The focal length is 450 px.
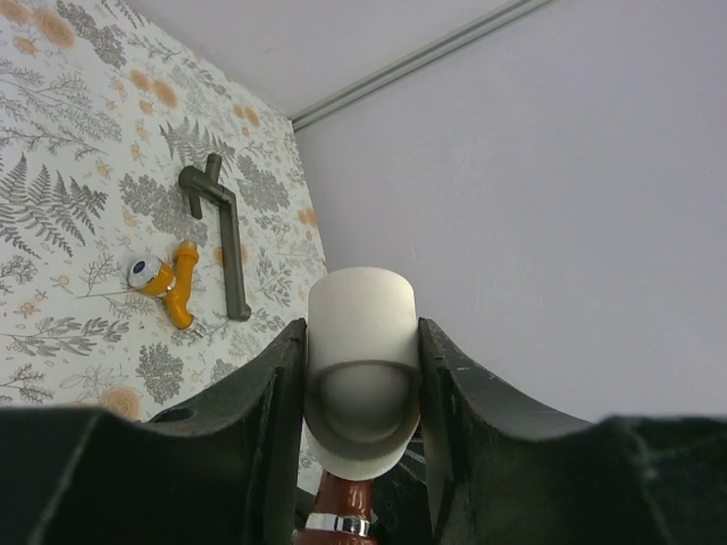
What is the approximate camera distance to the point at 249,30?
28.01 inches

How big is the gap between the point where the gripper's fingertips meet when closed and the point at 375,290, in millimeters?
22

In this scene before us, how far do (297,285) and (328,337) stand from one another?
0.653 meters

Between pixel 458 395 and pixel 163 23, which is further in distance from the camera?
pixel 163 23

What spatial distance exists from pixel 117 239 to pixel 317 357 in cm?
42.9

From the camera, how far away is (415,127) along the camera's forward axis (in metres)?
0.903

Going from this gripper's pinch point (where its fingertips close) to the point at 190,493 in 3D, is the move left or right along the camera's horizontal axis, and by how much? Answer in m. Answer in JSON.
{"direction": "left", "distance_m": 0.020}

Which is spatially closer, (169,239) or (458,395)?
(458,395)

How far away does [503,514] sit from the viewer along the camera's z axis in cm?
6.0

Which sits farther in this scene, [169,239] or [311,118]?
[311,118]

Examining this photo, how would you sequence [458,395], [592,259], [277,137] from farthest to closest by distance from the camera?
[277,137], [592,259], [458,395]

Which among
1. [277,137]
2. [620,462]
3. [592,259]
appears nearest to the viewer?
[620,462]

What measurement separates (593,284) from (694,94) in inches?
13.69

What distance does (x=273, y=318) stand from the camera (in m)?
0.674

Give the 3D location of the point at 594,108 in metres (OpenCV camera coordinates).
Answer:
(0.396, -0.292, 0.778)

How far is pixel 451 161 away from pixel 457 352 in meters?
0.804

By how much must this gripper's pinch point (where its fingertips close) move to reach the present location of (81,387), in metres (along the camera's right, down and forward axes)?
(-0.250, 0.080, 0.235)

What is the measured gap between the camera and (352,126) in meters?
0.957

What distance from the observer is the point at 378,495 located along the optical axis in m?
0.265

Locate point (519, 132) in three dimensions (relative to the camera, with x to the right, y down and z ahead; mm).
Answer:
(278, -263, 824)

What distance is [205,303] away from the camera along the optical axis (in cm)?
55.2

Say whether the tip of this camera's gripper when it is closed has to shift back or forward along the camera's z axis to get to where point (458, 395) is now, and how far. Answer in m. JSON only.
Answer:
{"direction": "back", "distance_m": 0.064}

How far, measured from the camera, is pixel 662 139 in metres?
0.735

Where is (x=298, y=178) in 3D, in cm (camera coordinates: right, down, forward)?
(-14.6, -19.2, 90.2)

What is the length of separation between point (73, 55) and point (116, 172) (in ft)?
0.452

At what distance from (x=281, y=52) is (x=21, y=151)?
0.499 meters

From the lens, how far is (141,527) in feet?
0.140
